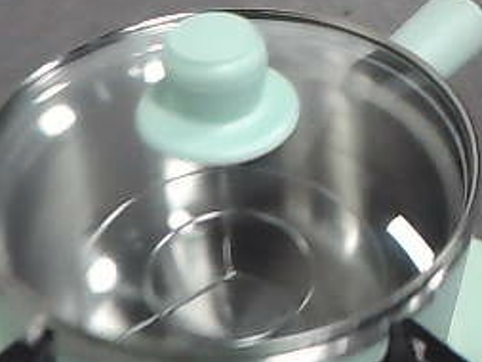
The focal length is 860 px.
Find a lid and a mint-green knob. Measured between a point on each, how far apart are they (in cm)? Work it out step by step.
Lid: pixel (221, 151), depth ≈ 24.6 cm
Mint-green knob: pixel (221, 109), depth ≈ 24.5 cm
Offset across the image ≈ 1.2 cm
Depth offset = 24.6 - 24.5 = 0.1 cm
Straight-line distance = √(offset across the image² + depth offset²) = √(1.2² + 0.1²) = 1.2 cm
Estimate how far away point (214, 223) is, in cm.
33.3
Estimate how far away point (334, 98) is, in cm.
32.7
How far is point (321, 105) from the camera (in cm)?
32.9
